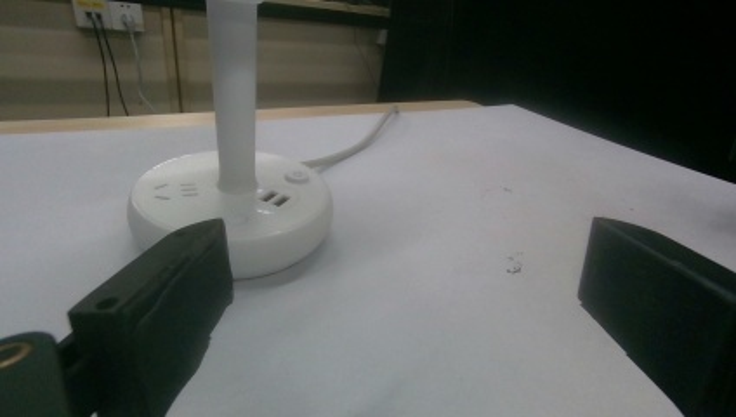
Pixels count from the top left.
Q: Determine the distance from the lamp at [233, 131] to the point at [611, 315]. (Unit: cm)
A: 18.8 cm or so.
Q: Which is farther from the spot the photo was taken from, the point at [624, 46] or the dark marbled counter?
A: There isn't a dark marbled counter in this view.
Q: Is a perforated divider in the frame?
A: No
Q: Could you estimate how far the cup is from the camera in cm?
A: No cup in view, so I can't say.
